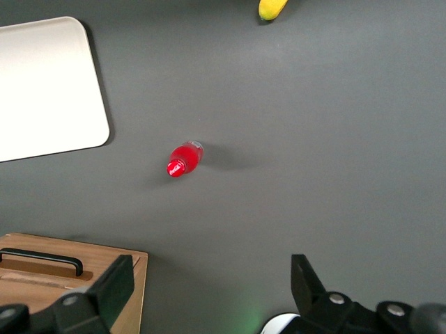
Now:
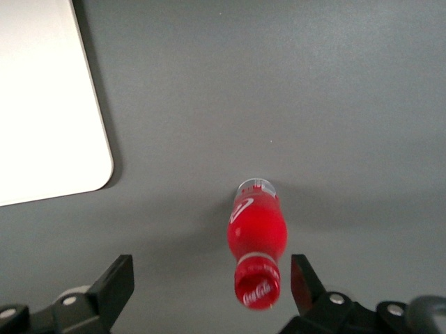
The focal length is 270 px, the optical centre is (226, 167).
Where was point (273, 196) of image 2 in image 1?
[197, 147]
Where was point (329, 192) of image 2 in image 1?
[231, 149]
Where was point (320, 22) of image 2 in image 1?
[224, 57]
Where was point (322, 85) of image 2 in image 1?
[226, 90]
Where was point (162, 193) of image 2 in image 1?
[138, 148]
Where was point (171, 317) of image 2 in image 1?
[143, 223]
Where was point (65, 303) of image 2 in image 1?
on the gripper
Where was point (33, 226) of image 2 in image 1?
[58, 168]
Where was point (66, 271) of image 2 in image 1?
[78, 196]
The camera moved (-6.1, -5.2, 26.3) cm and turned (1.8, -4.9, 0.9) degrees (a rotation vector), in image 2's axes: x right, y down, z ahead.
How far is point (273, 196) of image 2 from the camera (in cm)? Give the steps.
Same point in image 1: (197, 147)
Lens distortion: small
Without the rotation = (197, 147) rotated by (-1.8, 4.9, -0.9) degrees = (220, 156)
Shift in x = 220 - 273 = -53 px
Pixels from centre = 220 - 226 = -6 px
Depth = (focal length * move right - pixels from centre * move ahead) / shift = (270 * (-6.1) - (-6) * 26.3) / (-53) = (-1647 - (-157.8)) / (-53) = -1489.2 / (-53) = 28.1 cm
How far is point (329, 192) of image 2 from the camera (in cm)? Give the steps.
Same point in image 1: (231, 149)
Lens distortion: small
Without the rotation = (231, 149) rotated by (-1.8, 4.9, -0.9) degrees = (254, 157)
Shift in x = 254 - 329 = -75 px
Pixels from centre = 254 - 226 = 28 px
Depth = (focal length * move right - pixels from centre * move ahead) / shift = (270 * (-6.1) - 28 * 26.3) / (-75) = (-1647 - 736.4) / (-75) = -2383.4 / (-75) = 31.8 cm
